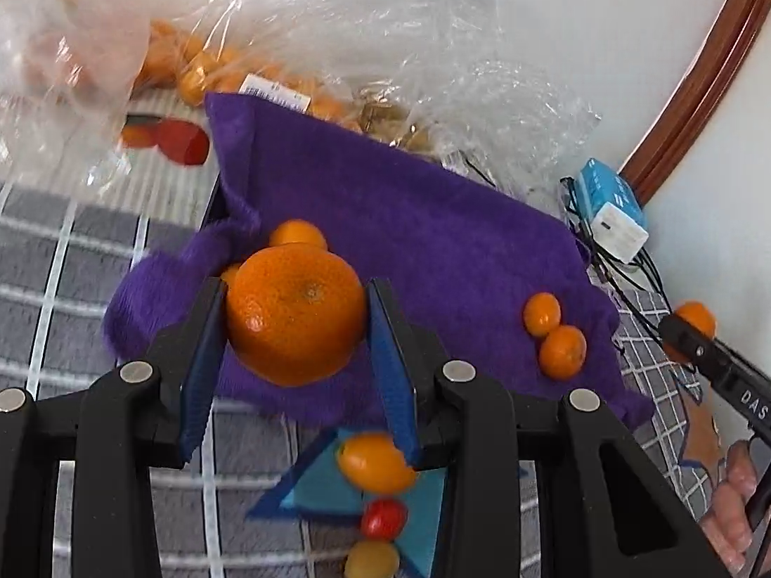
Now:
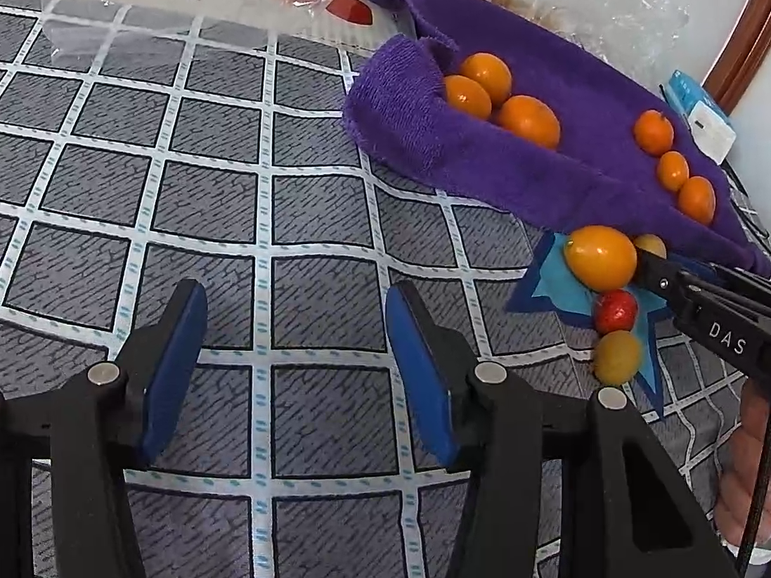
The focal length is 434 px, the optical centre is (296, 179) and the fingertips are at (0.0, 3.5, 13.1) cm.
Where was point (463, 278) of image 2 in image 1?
[205, 487]
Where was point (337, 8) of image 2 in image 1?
[172, 143]
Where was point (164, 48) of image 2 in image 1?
out of view
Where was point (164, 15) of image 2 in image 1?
out of view
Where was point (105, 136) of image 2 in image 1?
out of view
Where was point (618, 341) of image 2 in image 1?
[366, 553]
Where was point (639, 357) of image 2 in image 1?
[396, 564]
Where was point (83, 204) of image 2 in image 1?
out of view
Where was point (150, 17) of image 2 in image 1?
out of view
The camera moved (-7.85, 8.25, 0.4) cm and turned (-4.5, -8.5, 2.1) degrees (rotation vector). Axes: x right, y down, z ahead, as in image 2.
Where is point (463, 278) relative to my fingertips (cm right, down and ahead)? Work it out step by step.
Same point in image 1: (205, 487)
Lens distortion: too large to triangulate
Estimated depth: about 16.1 cm
Right of the camera: about 6.7 cm
Down from the camera: about 4.0 cm
Offset = (right, down, depth) - fingertips = (6.7, 4.0, 16.1) - (0.0, 3.5, 13.1) = (6.7, 0.5, 3.0) cm
Is that point where the fingertips would close? no
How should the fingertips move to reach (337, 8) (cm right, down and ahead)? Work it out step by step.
Same point in image 1: (172, 143)
Lens distortion: too large to triangulate
Estimated depth: about 31.1 cm
Right of the camera: about 3.1 cm
Down from the camera: about -13.0 cm
Offset = (right, down, depth) - fingertips = (3.1, -13.0, 31.1) - (0.0, 3.5, 13.1) = (3.1, -16.5, 18.0) cm
Is that point where the fingertips would close? no
